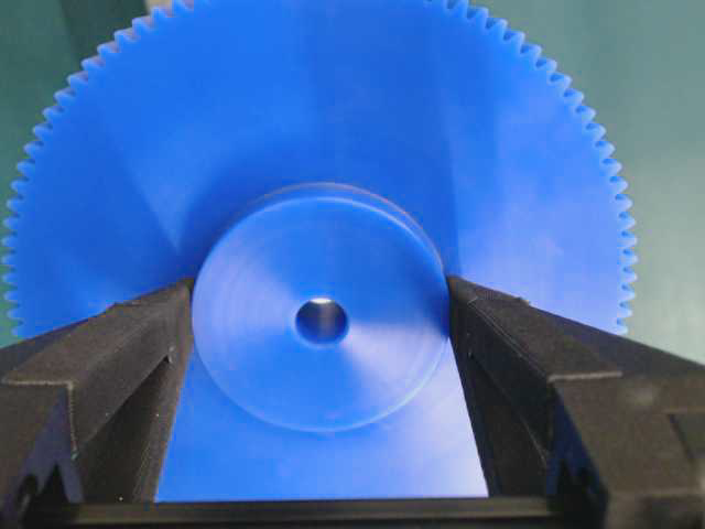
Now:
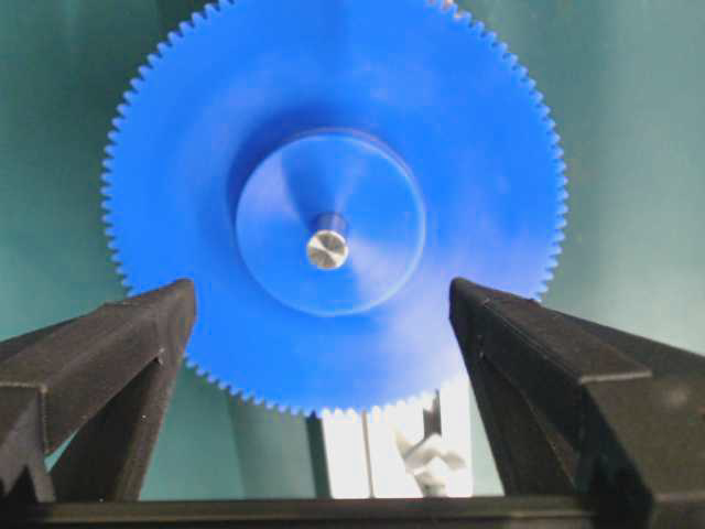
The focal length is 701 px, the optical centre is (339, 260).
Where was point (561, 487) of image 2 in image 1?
on the gripper
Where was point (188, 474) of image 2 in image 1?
hidden
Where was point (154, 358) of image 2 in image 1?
on the gripper
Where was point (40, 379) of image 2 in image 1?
on the gripper
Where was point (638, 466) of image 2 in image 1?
on the gripper
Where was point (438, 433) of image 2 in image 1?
hidden
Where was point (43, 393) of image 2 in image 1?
on the gripper
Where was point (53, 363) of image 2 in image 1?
on the gripper
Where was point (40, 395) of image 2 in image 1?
on the gripper
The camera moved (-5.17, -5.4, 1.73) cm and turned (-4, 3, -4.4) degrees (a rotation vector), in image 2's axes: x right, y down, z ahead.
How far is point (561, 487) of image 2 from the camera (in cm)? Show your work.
In image 1: it moves with the camera, so can't triangulate
Depth: about 12.3 cm
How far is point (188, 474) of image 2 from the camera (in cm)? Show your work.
In image 1: hidden, so can't triangulate
Depth: about 32.4 cm
